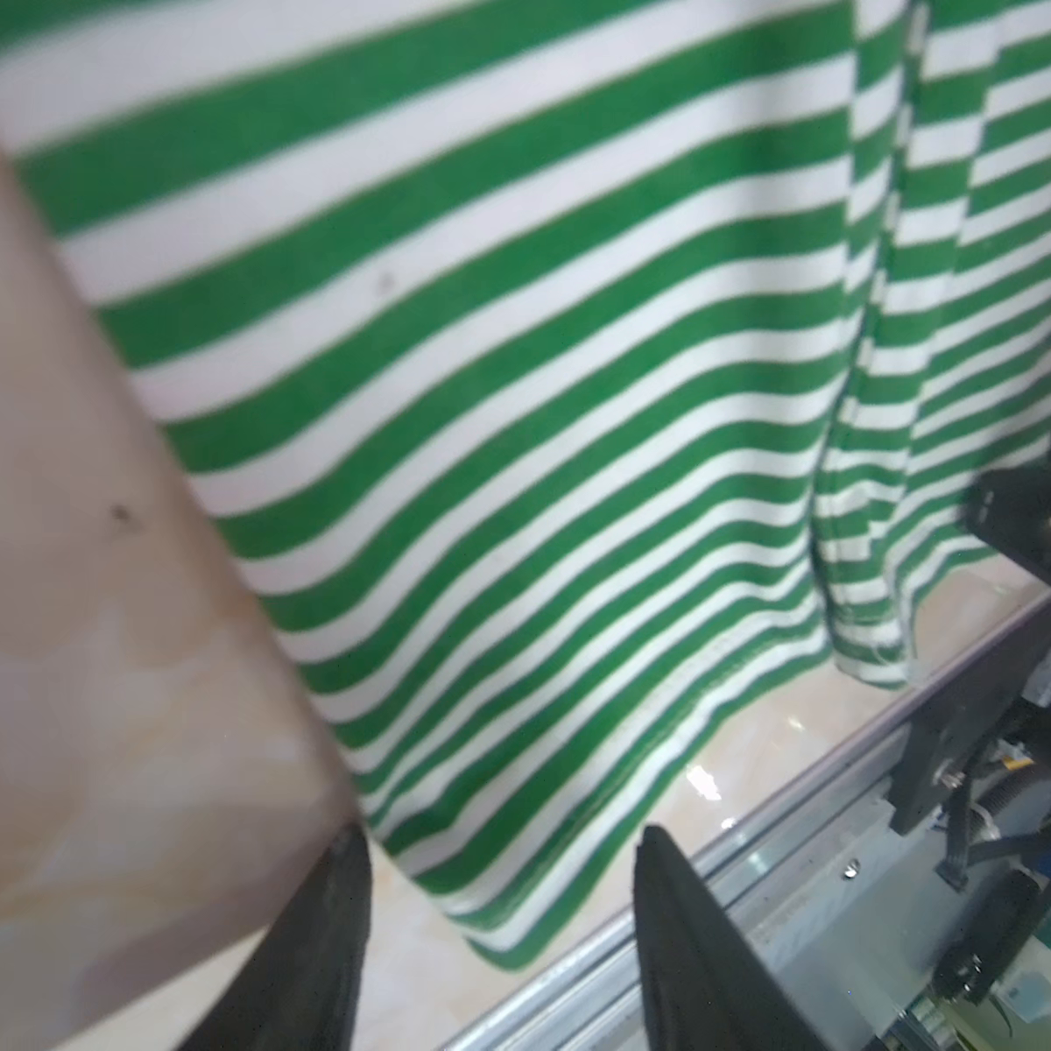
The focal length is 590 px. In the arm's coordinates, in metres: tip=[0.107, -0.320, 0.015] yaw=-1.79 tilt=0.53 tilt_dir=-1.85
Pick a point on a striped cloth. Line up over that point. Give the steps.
Striped cloth: at (585, 308)
Where the gripper would land: (488, 851)
Gap right in the picture: about 0.014 m
Gap up in the picture: about 0.078 m
Picture right, in the arm's axes = (cos(yaw), sin(yaw)) = (cos(-1.79), sin(-1.79)) = (-0.217, -0.976)
Picture up, in the arm's axes = (-sin(yaw), cos(yaw)) = (0.976, -0.217)
Move = gap right * picture right + gap up * picture up = 0.014 * (-0.217, -0.976) + 0.078 * (0.976, -0.217) = (0.073, -0.031) m
Target = tip + move = (0.107, -0.320) + (0.073, -0.031) = (0.180, -0.351) m
Length of the move = sqrt(0.073^2 + (-0.031)^2) = 0.079 m
Already lined up (within 0.02 m)? 0.079 >= 0.02, so no
